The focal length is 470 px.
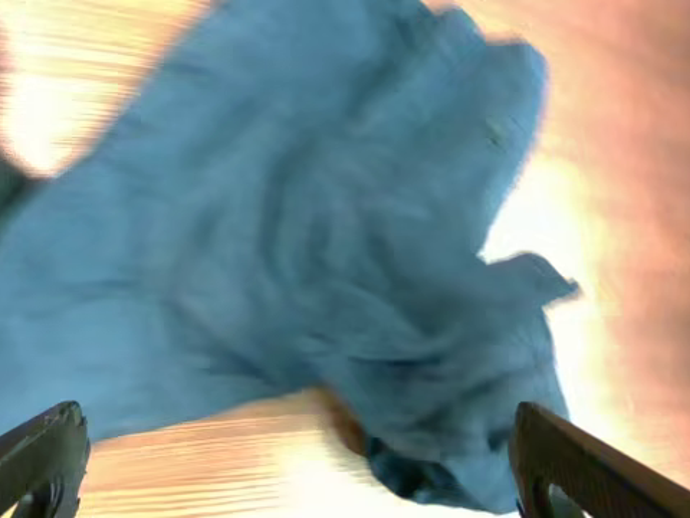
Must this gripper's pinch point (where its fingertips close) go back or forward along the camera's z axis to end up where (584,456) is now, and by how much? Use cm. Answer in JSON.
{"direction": "back", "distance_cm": 2.0}

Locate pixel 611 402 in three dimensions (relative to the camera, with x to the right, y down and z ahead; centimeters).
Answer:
(27.5, 14.8, 50.6)

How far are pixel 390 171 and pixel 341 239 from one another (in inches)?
2.61

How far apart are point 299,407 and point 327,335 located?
6.5cm

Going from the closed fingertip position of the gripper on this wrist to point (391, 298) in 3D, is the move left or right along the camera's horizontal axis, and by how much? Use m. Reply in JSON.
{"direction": "right", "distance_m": 0.042}

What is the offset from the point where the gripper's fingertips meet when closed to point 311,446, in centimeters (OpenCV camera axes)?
(-1.7, 11.0, 26.2)

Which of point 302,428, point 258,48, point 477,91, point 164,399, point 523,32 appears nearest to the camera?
point 164,399

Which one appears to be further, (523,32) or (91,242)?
(523,32)

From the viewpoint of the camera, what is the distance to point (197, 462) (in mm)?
318

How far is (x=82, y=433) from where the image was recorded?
8.9cm

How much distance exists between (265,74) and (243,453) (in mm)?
275

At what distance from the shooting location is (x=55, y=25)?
0.914 ft

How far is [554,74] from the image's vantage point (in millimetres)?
470

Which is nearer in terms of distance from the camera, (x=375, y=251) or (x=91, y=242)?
(x=91, y=242)

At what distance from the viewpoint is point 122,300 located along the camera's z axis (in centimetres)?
27.9

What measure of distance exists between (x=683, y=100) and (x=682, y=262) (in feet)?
0.602

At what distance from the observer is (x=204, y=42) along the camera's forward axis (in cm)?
31.5

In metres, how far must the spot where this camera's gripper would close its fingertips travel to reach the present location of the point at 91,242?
0.230

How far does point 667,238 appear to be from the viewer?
21.53 inches

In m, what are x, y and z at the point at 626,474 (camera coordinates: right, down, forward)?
(0.039, 0.030, 0.068)

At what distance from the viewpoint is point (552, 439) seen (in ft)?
0.274

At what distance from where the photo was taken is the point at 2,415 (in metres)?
0.238

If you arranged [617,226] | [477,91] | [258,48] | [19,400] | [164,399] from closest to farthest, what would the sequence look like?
[19,400] < [164,399] < [258,48] < [477,91] < [617,226]

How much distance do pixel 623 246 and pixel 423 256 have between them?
0.290 m

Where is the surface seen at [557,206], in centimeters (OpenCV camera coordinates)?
(20.4, -5.1, 47.2)

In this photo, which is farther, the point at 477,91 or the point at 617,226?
the point at 617,226

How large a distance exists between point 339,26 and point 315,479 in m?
0.346
